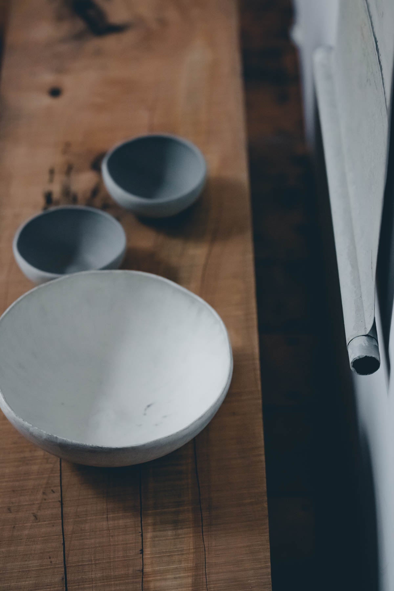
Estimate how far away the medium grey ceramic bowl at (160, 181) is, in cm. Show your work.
Edges: (101, 175), (206, 175)
True size ≈ 20.3 cm
Size in pixels = 206 - 101 = 105 px
Focal length ≈ 600 px
Depth = focal length × true size / size in pixels = 600 × 20.3 / 105 = 116.0 cm
